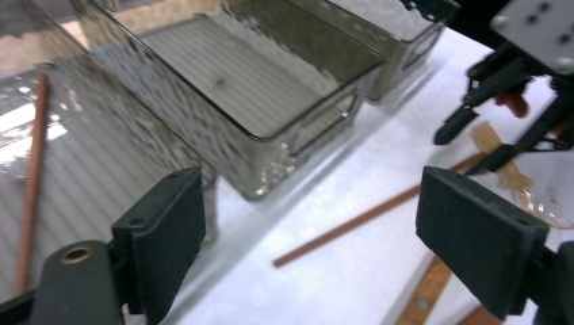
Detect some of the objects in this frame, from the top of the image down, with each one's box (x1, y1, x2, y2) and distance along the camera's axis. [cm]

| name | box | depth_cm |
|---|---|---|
| clear gray plastic bin | [73, 0, 382, 199] | 31.6 |
| clear gray plastic bin | [0, 0, 217, 301] | 23.9 |
| clear gray plastic bin | [288, 0, 459, 102] | 40.3 |
| brown wooden stick | [15, 73, 49, 295] | 19.8 |
| brown wooden stick | [397, 256, 451, 325] | 20.1 |

